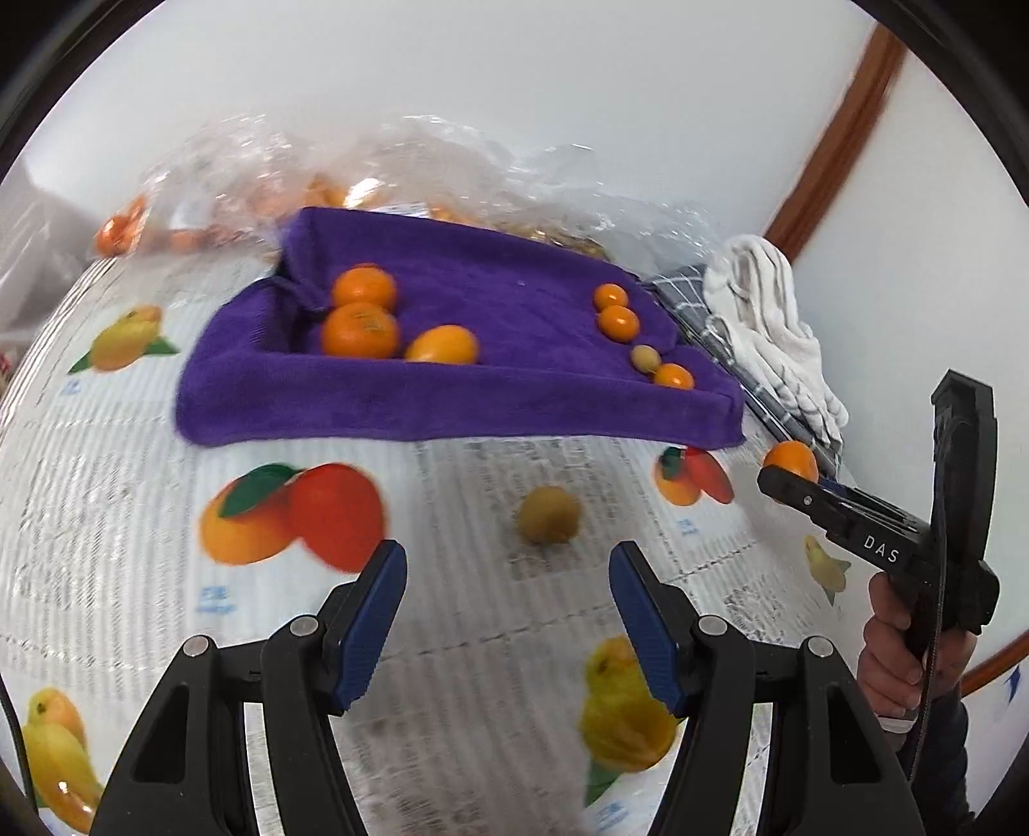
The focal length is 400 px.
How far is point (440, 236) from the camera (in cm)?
30.7
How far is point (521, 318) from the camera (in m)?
0.297
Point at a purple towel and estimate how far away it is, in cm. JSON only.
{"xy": [548, 373], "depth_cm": 20.2}
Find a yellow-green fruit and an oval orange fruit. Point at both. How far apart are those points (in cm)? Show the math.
Yellow-green fruit: pixel (548, 515), depth ~ 16.6 cm
Oval orange fruit: pixel (359, 329), depth ~ 18.1 cm
Gap in the image plane ~ 12.6 cm
Depth gap = 18.1 - 16.6 = 1.5 cm
Total distance = sqrt(gap in the image plane**2 + depth gap**2) = sqrt(12.6**2 + 1.5**2) = 12.7 cm
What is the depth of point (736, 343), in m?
0.367
